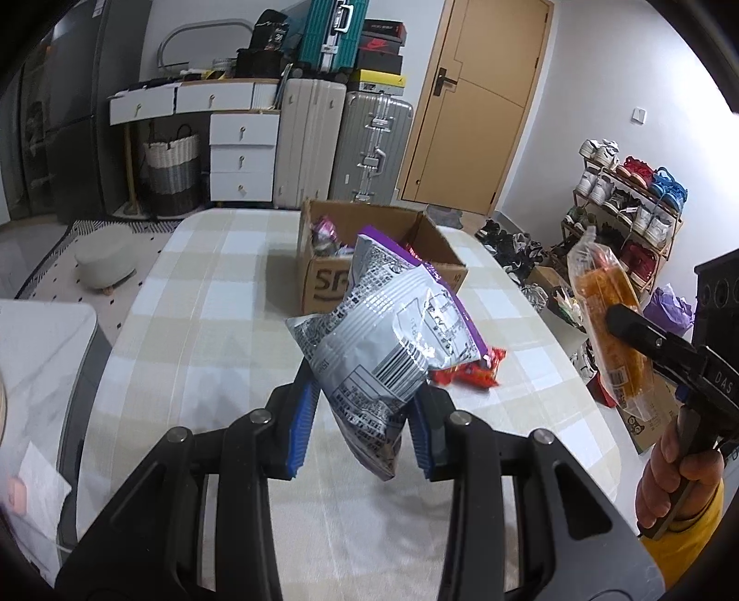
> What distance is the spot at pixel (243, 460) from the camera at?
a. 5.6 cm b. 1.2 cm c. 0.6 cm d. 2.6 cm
a.
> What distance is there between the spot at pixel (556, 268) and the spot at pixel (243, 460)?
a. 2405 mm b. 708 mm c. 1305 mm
a.
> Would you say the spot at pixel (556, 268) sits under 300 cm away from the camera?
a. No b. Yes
b.
